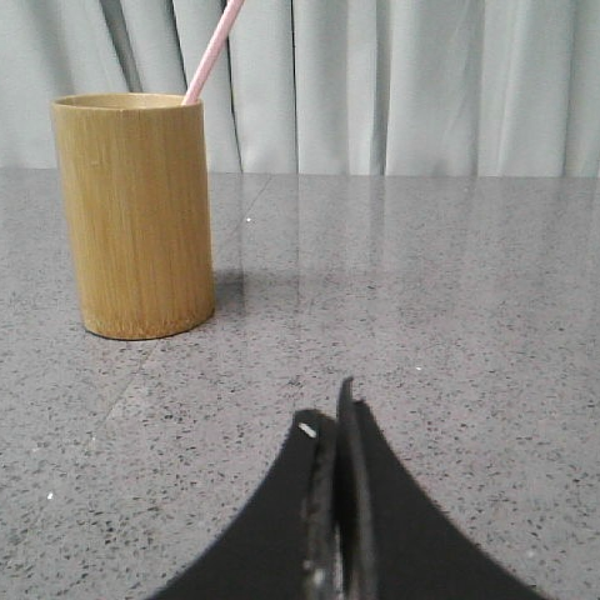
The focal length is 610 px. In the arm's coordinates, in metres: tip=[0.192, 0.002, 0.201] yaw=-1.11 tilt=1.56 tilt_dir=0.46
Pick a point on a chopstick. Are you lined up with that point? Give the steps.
Chopstick: pixel (215, 48)
Going straight down, the gripper lands: below the image
Error right in the image: about -0.063 m
Error up in the image: about 0.277 m
Image right, in the arm's axes = (cos(yaw), sin(yaw)) = (cos(-1.11), sin(-1.11)) = (0.445, -0.896)
Image up, in the arm's axes = (-sin(yaw), cos(yaw)) = (0.896, 0.445)
Move = error right * image right + error up * image up = -0.063 * (0.445, -0.896) + 0.277 * (0.896, 0.445) = (0.220, 0.180) m
Goal = tip + move = (0.192, 0.002) + (0.220, 0.180) = (0.412, 0.182) m
Length of the move = sqrt(0.220^2 + 0.180^2) = 0.284 m
Lined up (within 0.02 m)? 0.284 >= 0.02, so no
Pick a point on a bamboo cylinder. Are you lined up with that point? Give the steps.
Bamboo cylinder: pixel (135, 213)
Going straight down, the gripper lands: below the image
Error right in the image: about -0.106 m
Error up in the image: about 0.226 m
Image right, in the arm's axes = (cos(yaw), sin(yaw)) = (cos(-1.11), sin(-1.11)) = (0.445, -0.896)
Image up, in the arm's axes = (-sin(yaw), cos(yaw)) = (0.896, 0.445)
Move = error right * image right + error up * image up = -0.106 * (0.445, -0.896) + 0.226 * (0.896, 0.445) = (0.155, 0.196) m
Goal = tip + move = (0.192, 0.002) + (0.155, 0.196) = (0.347, 0.198) m
Length of the move = sqrt(0.155^2 + 0.196^2) = 0.250 m
Lined up (within 0.02 m)? 0.250 >= 0.02, so no
